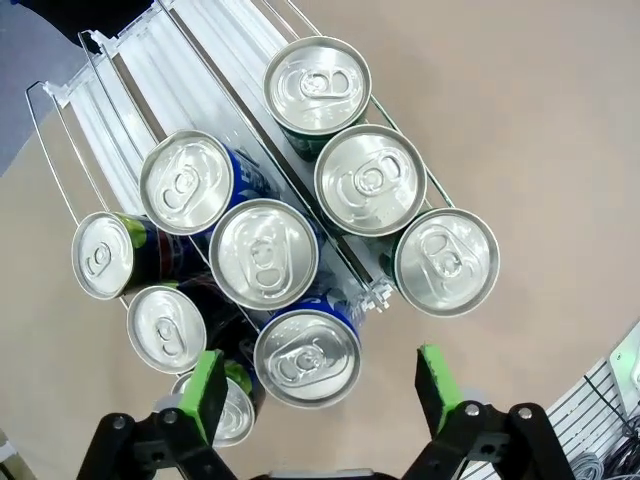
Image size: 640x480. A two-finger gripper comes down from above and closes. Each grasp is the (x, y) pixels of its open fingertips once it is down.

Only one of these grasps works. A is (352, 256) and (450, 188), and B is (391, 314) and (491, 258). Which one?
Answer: A

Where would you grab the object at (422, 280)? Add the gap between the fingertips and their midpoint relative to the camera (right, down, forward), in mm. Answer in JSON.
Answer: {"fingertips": [[280, 173], [428, 138]], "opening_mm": 84, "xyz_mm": [19, -48, 190]}

